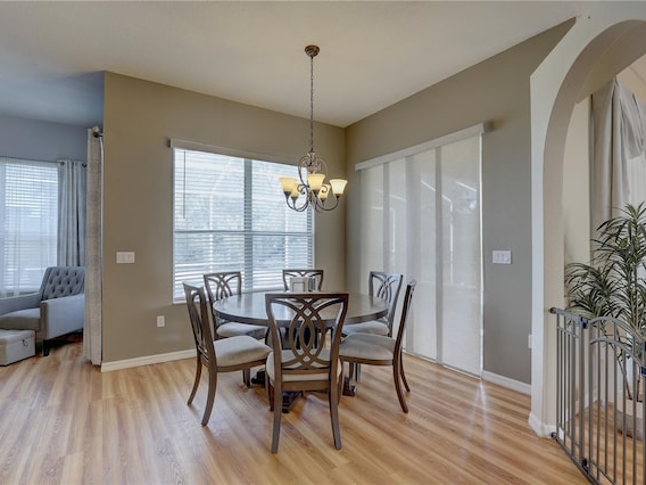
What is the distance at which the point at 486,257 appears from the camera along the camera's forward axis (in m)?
3.19

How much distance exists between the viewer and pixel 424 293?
375 centimetres

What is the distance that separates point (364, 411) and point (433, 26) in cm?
298

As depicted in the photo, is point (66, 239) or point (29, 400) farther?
point (66, 239)

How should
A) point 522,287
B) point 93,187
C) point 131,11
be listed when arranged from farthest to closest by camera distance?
1. point 93,187
2. point 522,287
3. point 131,11

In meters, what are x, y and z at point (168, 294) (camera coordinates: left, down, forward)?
(1.68, 0.56, 3.65)

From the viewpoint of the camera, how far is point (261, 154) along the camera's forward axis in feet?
13.9

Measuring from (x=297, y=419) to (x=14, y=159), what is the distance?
488 cm

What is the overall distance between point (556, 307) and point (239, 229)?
3220 mm

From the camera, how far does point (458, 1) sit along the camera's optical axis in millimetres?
2437

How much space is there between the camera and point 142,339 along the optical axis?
3.49 meters

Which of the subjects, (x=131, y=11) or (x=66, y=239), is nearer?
(x=131, y=11)

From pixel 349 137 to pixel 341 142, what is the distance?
14cm

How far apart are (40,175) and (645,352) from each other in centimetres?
610

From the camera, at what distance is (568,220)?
9.20 feet

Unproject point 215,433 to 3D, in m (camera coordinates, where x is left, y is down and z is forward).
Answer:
(0.70, 1.24, 2.20)

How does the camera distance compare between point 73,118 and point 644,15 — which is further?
point 73,118

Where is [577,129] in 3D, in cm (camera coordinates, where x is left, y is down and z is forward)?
(-209, -94, 290)

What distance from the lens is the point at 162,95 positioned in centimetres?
361

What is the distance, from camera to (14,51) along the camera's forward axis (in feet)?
9.54

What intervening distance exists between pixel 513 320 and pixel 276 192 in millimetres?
2968

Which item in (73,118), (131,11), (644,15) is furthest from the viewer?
(73,118)

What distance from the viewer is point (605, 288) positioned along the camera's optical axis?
95.9 inches
